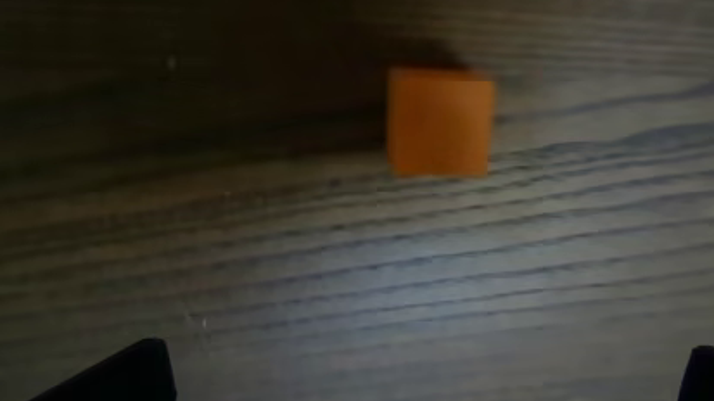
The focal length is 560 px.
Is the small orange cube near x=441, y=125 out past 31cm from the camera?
Nope

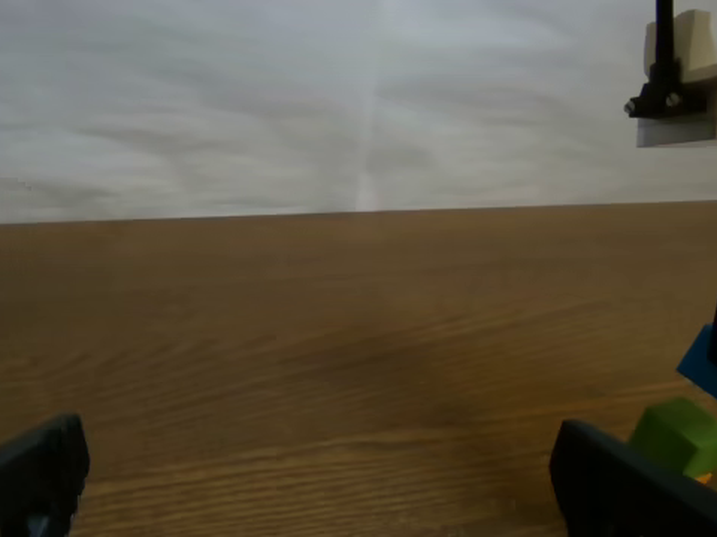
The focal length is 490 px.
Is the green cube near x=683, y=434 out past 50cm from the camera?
Nope

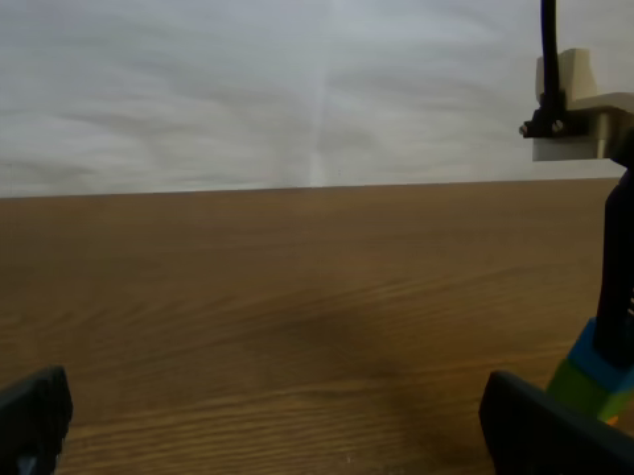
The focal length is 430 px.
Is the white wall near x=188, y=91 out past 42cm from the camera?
Yep

